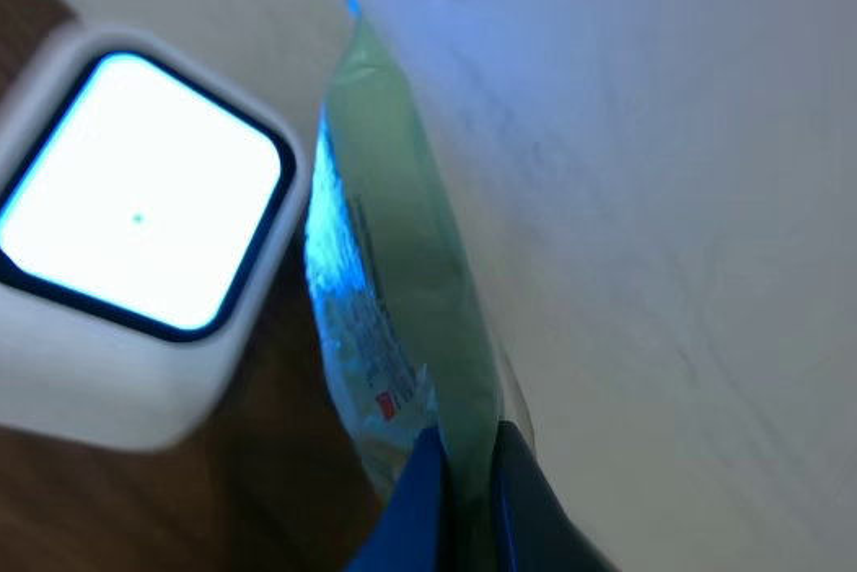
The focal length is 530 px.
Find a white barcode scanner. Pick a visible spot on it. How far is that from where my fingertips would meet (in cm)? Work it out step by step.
Where the fingertips would meet: at (460, 470), depth: about 9.5 cm
White barcode scanner: at (127, 188), depth: about 15.9 cm
Ahead = object depth - fingertip depth = 15.9 - 9.5 = 6.4 cm
Right of the fingertips: about -10.1 cm
Down from the fingertips: about -6.2 cm
Distance = sqrt(ahead^2 + right^2 + down^2) = sqrt(6.4^2 + (-10.1)^2 + (-6.2)^2) = 13.5 cm
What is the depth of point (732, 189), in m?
0.193
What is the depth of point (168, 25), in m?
0.232
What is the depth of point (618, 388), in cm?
27.1
